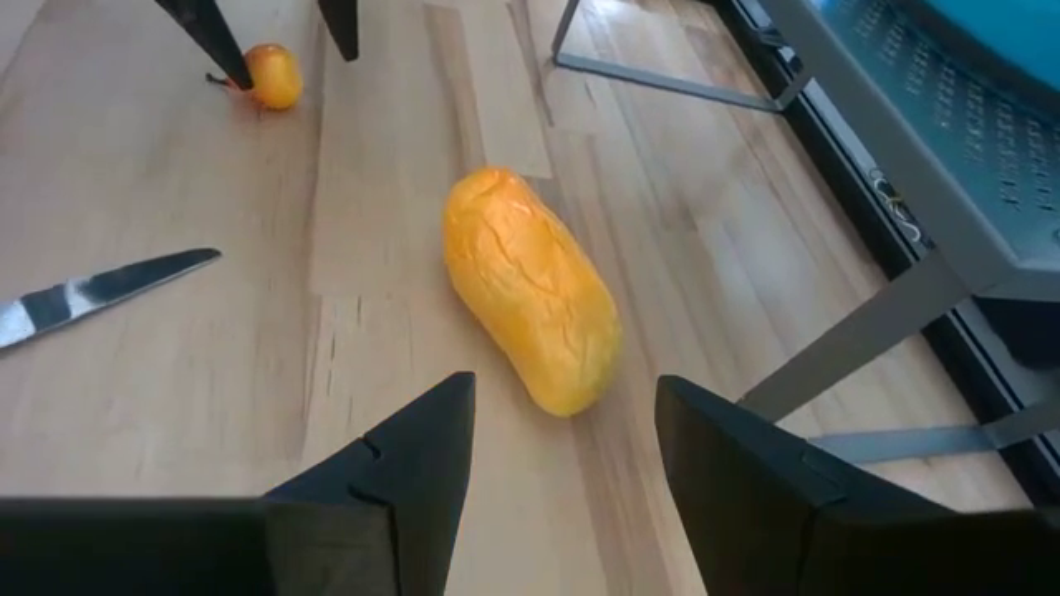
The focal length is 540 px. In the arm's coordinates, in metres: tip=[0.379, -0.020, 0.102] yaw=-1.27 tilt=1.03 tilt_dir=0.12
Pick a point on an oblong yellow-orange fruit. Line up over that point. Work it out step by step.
Oblong yellow-orange fruit: at (530, 285)
Where the gripper would land: (458, 534)
Offset right in the image ~ 0.013 m
Offset up in the image ~ 0.085 m
Image right, in the arm's axes = (cos(yaw), sin(yaw)) = (cos(-1.27), sin(-1.27)) = (0.296, -0.955)
Image up, in the arm's axes = (-sin(yaw), cos(yaw)) = (0.955, 0.296)
Move = offset right * image right + offset up * image up = 0.013 * (0.296, -0.955) + 0.085 * (0.955, 0.296) = (0.085, 0.013) m
Target = tip + move = (0.379, -0.020) + (0.085, 0.013) = (0.464, -0.007) m
Distance to move = sqrt(0.085**2 + 0.013**2) = 0.086 m
Already lined up (within 0.02 m)? 0.086 >= 0.02, so no
